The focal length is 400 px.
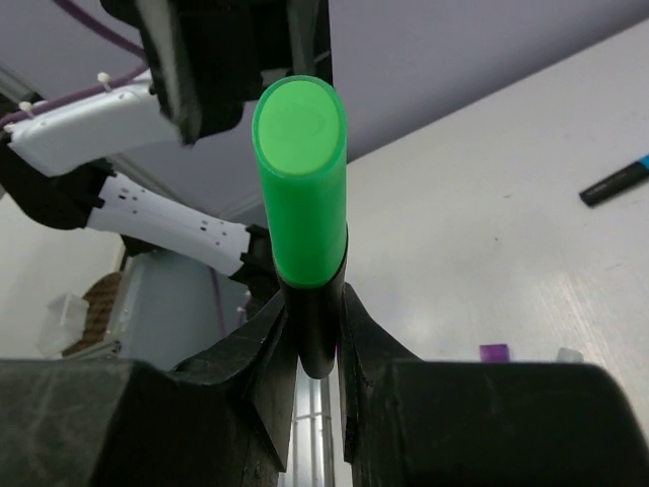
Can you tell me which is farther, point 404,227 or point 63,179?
point 404,227

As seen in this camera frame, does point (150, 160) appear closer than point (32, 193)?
No

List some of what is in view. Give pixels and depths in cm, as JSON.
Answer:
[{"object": "green cap", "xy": [299, 183], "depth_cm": 6.5}, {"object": "blue-tipped pen", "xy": [616, 181], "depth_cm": 48.2}, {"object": "purple cap", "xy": [494, 353], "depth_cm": 45.6}]

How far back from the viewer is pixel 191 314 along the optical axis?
2.638 ft

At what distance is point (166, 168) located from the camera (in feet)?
2.679

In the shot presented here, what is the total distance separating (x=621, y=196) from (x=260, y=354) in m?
0.553

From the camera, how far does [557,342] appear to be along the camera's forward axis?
1.443 feet

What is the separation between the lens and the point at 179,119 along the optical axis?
17.0 centimetres

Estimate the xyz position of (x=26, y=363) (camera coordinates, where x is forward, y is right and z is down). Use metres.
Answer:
(0.034, -0.027, 0.011)

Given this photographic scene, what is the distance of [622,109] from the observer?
1.785ft

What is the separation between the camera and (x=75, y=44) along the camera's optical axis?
60.2 cm

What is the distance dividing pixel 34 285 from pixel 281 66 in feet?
7.889

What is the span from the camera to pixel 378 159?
753 millimetres

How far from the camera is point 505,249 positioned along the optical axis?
52.9 centimetres

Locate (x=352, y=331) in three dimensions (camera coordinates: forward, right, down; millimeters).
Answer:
(96, 5, 22)

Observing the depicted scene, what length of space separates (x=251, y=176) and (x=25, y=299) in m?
1.847

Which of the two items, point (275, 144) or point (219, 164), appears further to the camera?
point (219, 164)

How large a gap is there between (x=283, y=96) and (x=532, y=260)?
512 mm
